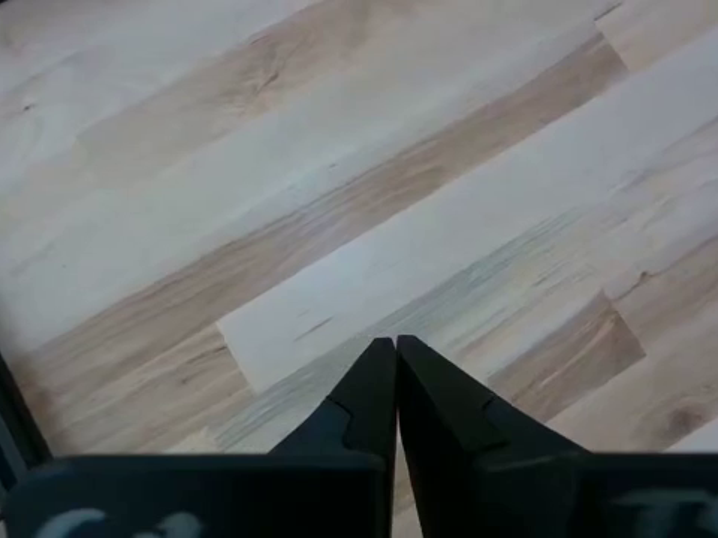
the camera and pixel (259, 30) less than 20 cm apart? No.
What's the straight distance from pixel (631, 438) over to pixel (259, 30)? Answer in a sentence. I get 29.9 cm.
does pixel (455, 377) sit further than 5 cm away from the lens Yes.
